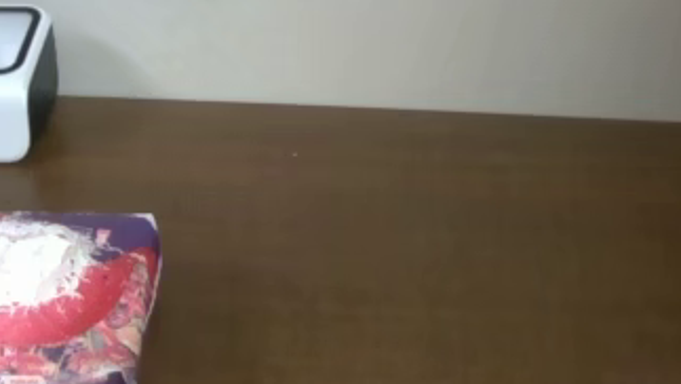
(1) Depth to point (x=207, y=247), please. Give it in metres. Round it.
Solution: about 0.42 m
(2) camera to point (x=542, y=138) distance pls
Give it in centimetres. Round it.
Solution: about 60 cm
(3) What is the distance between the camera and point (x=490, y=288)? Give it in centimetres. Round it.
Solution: about 41 cm
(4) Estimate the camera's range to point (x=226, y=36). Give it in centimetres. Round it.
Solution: about 59 cm
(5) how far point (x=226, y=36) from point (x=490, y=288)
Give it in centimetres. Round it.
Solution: about 32 cm
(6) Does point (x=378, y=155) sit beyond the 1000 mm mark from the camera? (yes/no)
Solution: no
